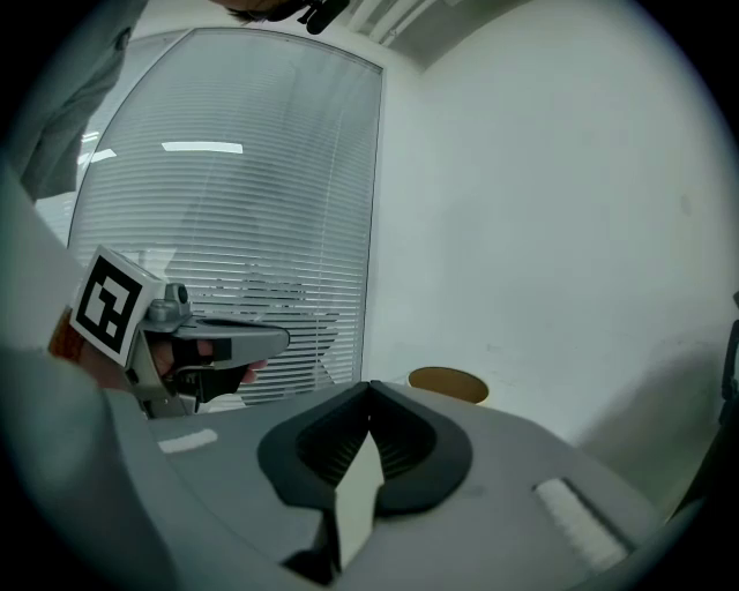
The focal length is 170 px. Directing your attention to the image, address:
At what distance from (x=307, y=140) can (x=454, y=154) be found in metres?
0.544

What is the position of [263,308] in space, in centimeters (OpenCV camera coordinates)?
(-31.8, 4.7, 47.4)

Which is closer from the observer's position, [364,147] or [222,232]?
[222,232]

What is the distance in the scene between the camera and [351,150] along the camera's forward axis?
0.566 meters

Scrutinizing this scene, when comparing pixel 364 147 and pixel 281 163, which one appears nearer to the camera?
pixel 281 163

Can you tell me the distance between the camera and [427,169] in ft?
1.989

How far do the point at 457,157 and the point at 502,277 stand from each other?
47.0cm

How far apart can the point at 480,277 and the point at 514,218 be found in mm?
212

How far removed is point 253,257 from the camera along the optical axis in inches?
17.77

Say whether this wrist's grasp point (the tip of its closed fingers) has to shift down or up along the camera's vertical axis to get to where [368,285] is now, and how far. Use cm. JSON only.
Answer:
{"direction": "up", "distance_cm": 7.9}

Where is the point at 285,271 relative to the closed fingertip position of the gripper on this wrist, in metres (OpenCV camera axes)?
(-0.252, -0.119, 0.396)

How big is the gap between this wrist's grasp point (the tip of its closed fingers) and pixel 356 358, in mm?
552

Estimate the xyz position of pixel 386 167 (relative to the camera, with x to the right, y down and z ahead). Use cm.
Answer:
(6.6, -51.4, 62.3)

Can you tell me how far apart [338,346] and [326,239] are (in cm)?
37.3

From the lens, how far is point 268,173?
44.2 centimetres

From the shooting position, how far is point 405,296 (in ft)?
2.250

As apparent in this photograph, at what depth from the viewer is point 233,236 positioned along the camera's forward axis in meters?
0.417

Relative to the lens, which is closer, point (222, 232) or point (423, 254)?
point (222, 232)

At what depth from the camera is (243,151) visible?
0.390m

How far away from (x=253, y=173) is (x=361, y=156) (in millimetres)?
410

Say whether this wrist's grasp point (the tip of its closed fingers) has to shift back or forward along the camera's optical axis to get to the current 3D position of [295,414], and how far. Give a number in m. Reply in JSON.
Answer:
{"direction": "back", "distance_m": 0.048}

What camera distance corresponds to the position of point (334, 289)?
1.902 feet

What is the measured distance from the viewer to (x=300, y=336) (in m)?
0.532

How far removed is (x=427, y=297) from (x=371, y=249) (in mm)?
287

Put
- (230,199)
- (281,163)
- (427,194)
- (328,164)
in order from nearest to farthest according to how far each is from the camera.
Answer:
(230,199)
(281,163)
(328,164)
(427,194)

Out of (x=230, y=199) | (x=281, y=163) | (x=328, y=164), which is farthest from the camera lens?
(x=328, y=164)

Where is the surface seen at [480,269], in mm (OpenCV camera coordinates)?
(361, -77, 511)
